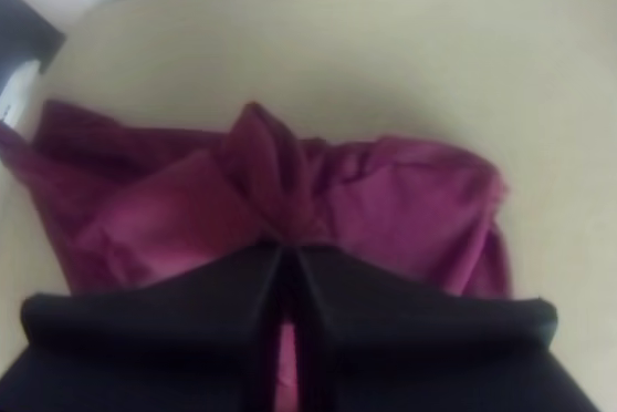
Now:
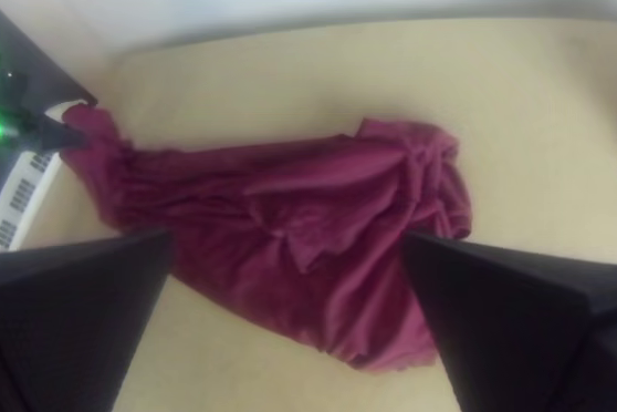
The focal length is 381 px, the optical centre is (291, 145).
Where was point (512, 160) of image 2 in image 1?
[546, 212]
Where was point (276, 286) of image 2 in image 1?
hidden
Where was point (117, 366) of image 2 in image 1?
on the gripper
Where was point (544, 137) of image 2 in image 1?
[604, 176]
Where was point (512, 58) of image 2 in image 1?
[558, 28]
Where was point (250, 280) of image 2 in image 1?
hidden
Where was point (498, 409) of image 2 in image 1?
on the gripper
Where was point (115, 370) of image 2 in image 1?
on the gripper
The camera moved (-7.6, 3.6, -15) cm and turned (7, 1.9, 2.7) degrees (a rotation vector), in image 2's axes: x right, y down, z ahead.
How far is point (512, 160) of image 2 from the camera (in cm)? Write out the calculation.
In image 1: (546, 212)
Lens distortion: too large to triangulate
Estimated depth ≈ 31.5 cm
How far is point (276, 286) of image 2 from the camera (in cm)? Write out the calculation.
In image 1: hidden, so can't triangulate
Estimated depth ≈ 32.9 cm
